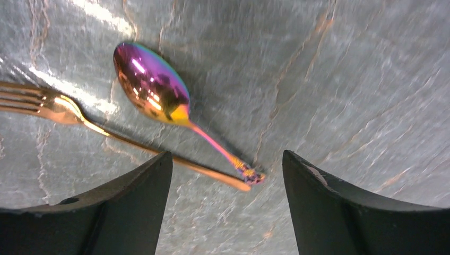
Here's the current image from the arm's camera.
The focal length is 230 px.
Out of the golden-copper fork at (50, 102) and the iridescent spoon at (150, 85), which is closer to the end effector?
the iridescent spoon
